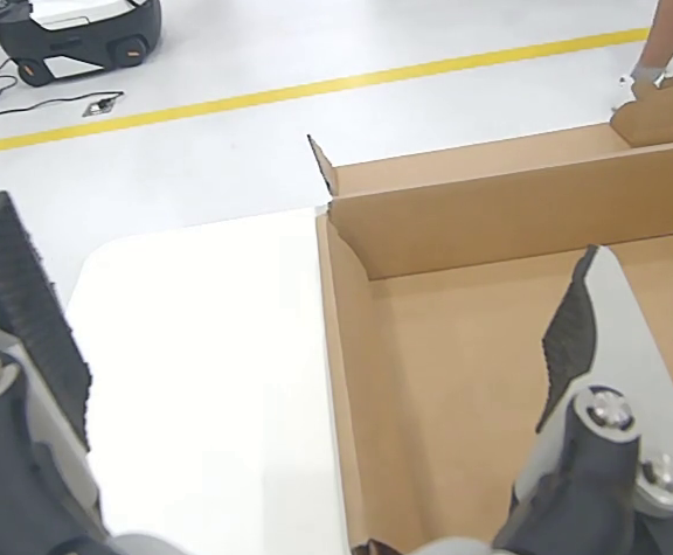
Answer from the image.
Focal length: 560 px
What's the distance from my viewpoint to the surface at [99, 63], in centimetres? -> Somewhere near 229.5 centimetres.
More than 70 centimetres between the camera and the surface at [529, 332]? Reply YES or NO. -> NO
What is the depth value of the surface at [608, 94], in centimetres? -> I'd estimate 175.0 centimetres.
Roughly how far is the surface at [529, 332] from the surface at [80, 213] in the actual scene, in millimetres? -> 1620 millimetres or so.
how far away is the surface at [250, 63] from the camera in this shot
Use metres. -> About 2.214 metres.
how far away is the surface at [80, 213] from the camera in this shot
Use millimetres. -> That's 1677 millimetres.
